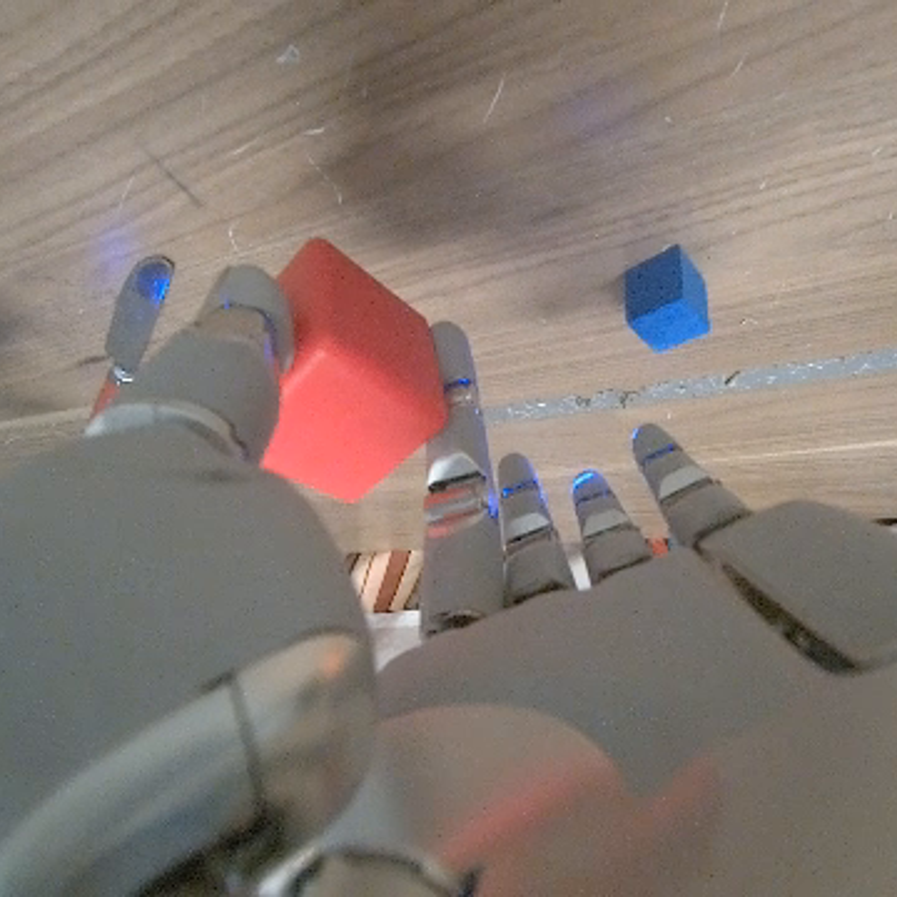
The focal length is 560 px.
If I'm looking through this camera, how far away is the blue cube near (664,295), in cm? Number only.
21.5

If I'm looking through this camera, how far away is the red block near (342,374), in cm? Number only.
12.6

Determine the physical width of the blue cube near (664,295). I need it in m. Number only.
0.032

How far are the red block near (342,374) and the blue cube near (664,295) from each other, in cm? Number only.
13.6

